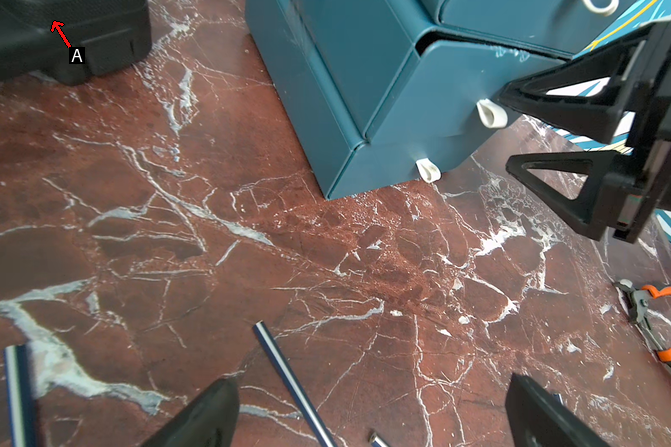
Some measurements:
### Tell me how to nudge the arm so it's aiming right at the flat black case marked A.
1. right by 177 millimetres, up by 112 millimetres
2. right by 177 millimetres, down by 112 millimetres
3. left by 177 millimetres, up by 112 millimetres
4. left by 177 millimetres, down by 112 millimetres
3

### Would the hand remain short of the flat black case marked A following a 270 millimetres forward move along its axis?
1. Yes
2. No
2

